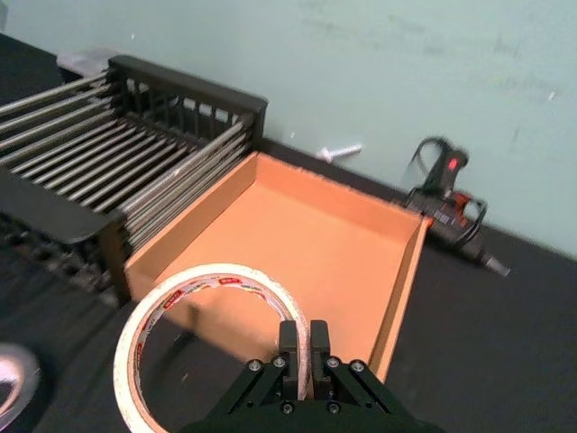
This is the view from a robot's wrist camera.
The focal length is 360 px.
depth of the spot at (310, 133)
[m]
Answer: Roughly 0.487m
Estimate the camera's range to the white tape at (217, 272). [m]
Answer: Roughly 0.190m
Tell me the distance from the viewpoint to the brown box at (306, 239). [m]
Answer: Roughly 0.365m
